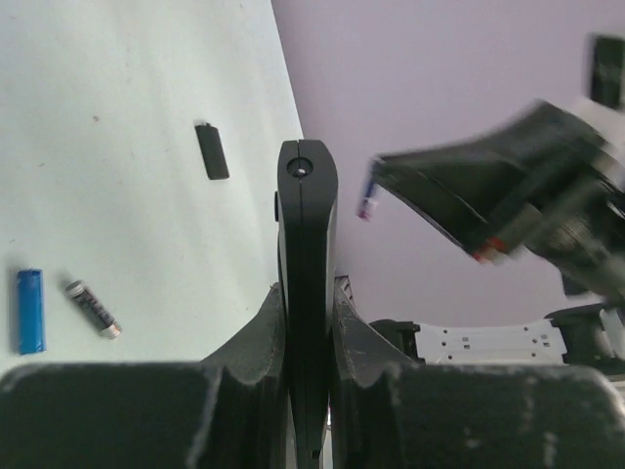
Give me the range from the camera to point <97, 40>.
~11.1 in.
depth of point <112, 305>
~9.8 in.
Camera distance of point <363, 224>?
~32.1 in.
